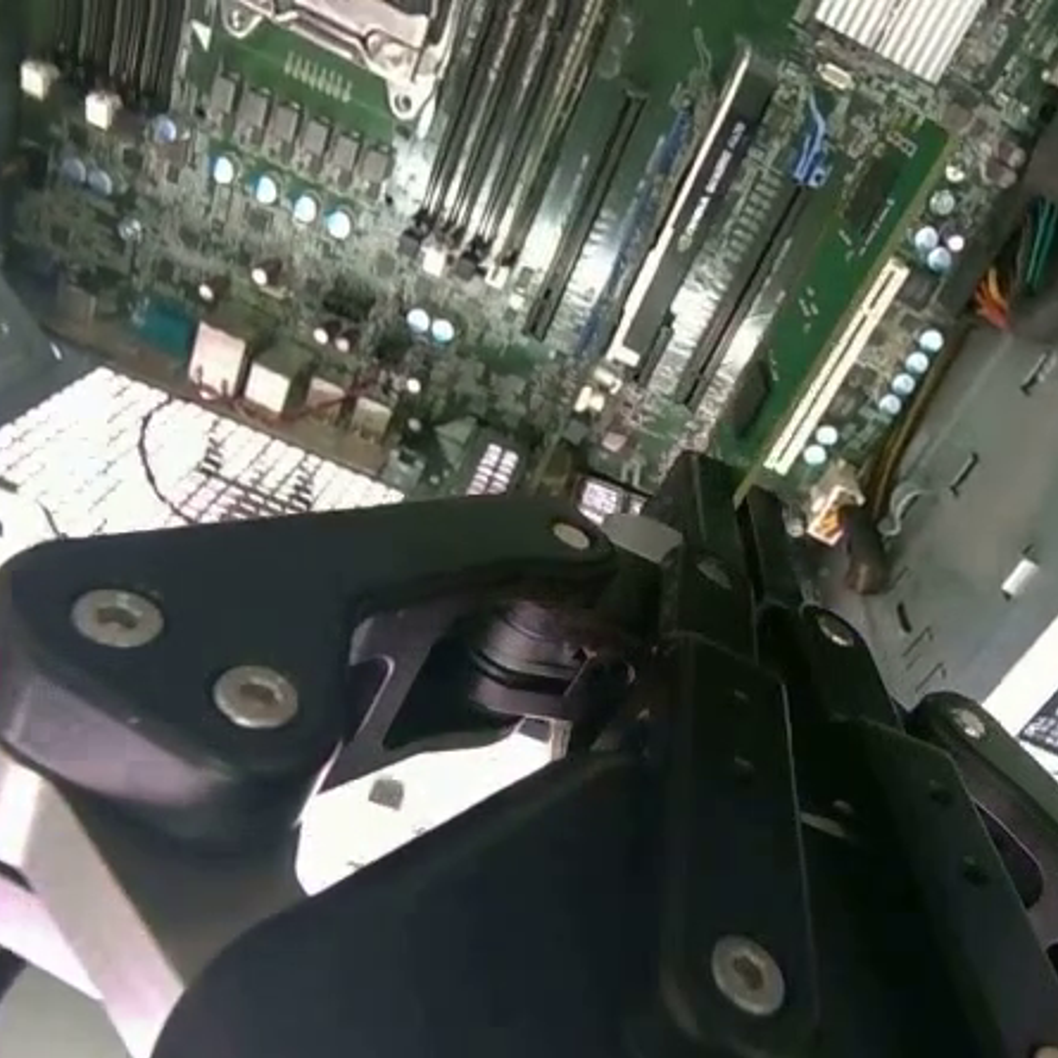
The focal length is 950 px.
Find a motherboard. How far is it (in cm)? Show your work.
Pixel: (481, 248)
Edges: (10, 257), (990, 257)
Size in the image = 990 - 10 = 980 px
Real size ≈ 34.8 cm
Distance = focal length · real size / size in the image = 950 · 34.8 / 980 = 33.7 cm
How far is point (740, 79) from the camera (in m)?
0.239
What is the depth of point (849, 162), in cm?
31.1
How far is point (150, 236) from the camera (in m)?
0.335
